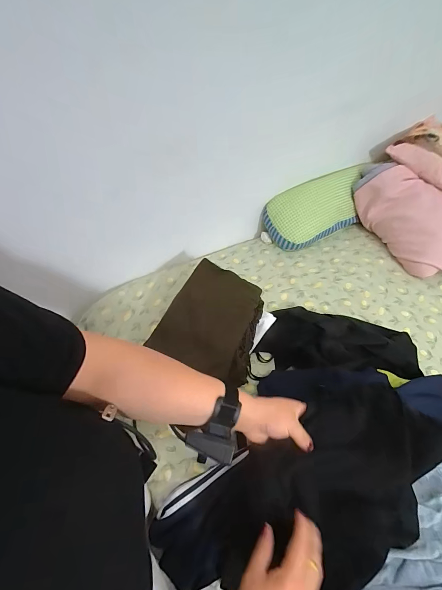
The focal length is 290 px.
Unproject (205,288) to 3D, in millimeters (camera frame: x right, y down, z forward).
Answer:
(-32, -12, 821)

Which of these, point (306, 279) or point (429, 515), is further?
point (306, 279)

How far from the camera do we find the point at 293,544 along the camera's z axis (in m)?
0.328

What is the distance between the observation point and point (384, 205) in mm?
945

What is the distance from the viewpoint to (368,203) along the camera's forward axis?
97.8 cm

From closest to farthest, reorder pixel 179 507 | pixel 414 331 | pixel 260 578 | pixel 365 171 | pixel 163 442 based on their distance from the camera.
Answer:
pixel 260 578, pixel 179 507, pixel 163 442, pixel 414 331, pixel 365 171

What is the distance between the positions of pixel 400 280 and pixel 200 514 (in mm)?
862

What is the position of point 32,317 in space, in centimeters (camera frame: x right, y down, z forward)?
(-16.9, 2.3, 29.4)

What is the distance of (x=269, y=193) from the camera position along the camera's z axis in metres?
1.198

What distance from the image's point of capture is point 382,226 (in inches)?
38.36

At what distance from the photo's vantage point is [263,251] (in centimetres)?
103.0

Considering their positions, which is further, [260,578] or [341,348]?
[341,348]

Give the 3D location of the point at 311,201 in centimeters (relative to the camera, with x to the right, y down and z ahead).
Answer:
(32.1, -31.4, 99.4)

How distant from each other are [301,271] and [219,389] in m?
0.662

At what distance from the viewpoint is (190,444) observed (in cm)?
38.7

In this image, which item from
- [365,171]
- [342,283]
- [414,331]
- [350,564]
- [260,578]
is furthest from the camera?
[365,171]

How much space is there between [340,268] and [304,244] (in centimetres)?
15.1

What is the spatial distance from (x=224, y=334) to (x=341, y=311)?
0.370 meters

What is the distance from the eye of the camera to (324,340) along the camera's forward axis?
73.3 cm

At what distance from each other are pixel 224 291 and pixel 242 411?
1.462ft

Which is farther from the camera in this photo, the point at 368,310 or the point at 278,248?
the point at 278,248

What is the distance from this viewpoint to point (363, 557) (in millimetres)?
348
